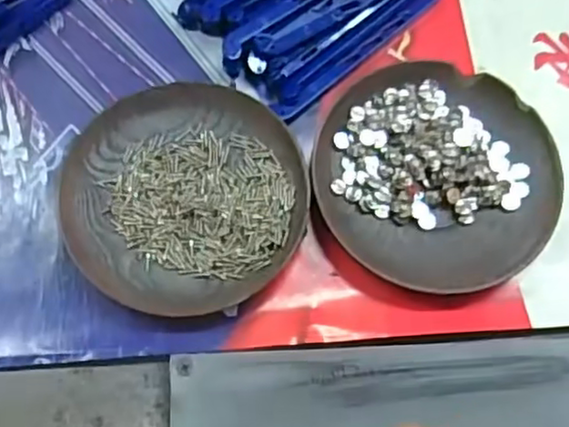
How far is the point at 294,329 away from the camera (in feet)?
0.985

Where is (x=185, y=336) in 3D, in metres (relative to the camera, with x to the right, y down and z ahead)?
(-0.047, 0.057, 0.296)

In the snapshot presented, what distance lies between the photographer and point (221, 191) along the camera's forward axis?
318 mm

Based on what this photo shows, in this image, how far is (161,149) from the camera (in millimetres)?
322

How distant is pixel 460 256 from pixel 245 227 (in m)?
0.101

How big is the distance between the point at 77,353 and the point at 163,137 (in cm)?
11.4

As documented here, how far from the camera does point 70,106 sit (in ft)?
1.101

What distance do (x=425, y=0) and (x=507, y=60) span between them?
0.054m

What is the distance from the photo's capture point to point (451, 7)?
36.7cm

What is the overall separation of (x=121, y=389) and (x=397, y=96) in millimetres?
196

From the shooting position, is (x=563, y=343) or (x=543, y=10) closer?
(x=563, y=343)

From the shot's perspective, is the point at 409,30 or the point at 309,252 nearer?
the point at 309,252

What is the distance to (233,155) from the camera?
0.323 m

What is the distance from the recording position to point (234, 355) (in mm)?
294

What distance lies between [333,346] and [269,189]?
0.263ft

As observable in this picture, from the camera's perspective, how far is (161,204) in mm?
311

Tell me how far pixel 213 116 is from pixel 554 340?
193 millimetres

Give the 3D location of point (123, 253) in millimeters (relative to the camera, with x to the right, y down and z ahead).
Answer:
(-77, 19, 301)

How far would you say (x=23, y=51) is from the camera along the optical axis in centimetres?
34.4

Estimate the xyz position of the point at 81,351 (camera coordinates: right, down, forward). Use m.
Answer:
(-0.095, 0.064, 0.292)

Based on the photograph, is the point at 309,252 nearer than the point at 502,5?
Yes
